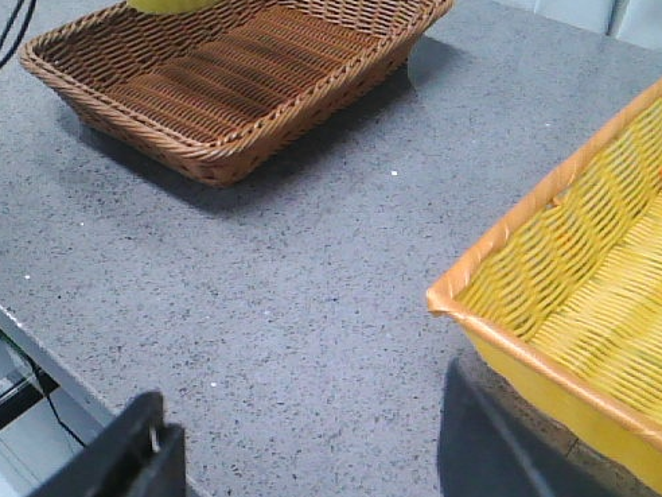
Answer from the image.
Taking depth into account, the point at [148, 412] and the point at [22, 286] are 388 mm apart.
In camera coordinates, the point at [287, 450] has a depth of 360 mm.
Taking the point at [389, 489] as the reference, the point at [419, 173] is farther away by 198 mm.
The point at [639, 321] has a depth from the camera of 419 mm.
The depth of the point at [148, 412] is 99 mm.
